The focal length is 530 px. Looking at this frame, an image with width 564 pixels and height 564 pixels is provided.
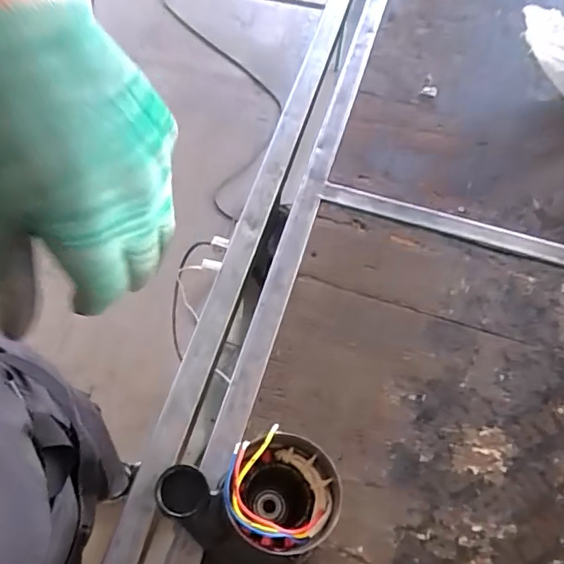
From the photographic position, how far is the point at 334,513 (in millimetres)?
415

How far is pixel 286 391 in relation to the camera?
0.62 m

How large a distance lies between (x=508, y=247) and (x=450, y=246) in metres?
0.08

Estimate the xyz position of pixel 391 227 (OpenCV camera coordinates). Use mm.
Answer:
(148, -70, 756)

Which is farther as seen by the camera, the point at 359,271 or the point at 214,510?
the point at 359,271

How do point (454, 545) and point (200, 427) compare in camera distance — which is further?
point (200, 427)

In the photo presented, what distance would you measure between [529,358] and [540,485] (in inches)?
6.11

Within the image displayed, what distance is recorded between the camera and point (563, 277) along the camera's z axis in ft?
2.41

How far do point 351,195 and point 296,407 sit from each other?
1.069 feet

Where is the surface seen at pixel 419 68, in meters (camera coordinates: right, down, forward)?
(0.215, -0.332, 0.916)

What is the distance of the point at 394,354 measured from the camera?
66.1 cm

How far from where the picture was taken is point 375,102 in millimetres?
882

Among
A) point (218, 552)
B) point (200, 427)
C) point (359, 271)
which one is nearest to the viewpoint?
point (218, 552)

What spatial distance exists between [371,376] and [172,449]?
253 mm

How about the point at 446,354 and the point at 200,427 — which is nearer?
the point at 446,354

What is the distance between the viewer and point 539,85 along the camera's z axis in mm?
911

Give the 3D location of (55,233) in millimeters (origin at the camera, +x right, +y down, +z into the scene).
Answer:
(-90, -19, 207)

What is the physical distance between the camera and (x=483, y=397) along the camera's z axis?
0.64 metres

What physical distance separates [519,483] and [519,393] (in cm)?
10.7

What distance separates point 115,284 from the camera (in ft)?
0.78

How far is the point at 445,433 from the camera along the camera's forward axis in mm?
610

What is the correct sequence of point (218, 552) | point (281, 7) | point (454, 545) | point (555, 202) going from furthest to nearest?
point (281, 7) > point (555, 202) > point (454, 545) > point (218, 552)

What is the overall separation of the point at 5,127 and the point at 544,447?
630mm
